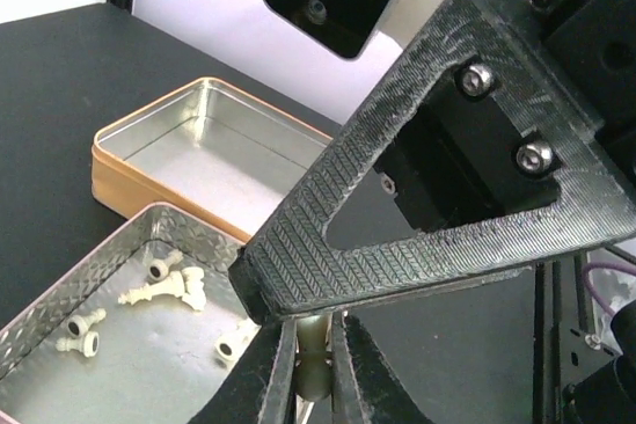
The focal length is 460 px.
Prompt: You're trying to reach the pawn at pixel x=173, y=286. Move left or right?
Response: left

Prompt: How far is the cream-white rook at pixel x=77, y=324 in front of your fingers, counting only the gripper's forward direction?
Response: 5.9 inches

Prompt: Exercise: find the lateral displacement from the fingertips to the cream-white rook at pixel x=77, y=324.
Response: 6.2 inches to the left

